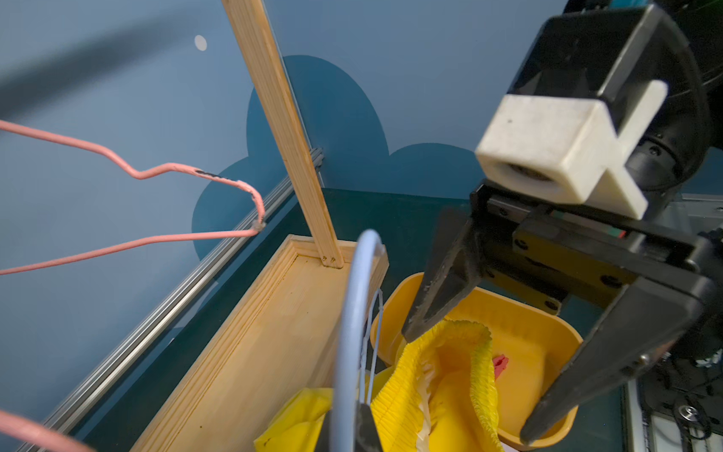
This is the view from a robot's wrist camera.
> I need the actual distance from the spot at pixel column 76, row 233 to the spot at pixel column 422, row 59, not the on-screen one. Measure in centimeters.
Approximately 65.8 centimeters.
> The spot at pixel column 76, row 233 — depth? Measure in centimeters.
Roughly 41.3 centimeters from the viewpoint.
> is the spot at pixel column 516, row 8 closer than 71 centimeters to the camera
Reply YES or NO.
YES.
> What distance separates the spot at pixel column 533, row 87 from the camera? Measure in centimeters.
It's about 10.5 centimeters away.
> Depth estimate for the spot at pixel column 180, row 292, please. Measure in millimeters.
Depth: 537 millimeters.
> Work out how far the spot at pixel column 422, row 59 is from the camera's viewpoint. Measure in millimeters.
It's 587 millimeters away.
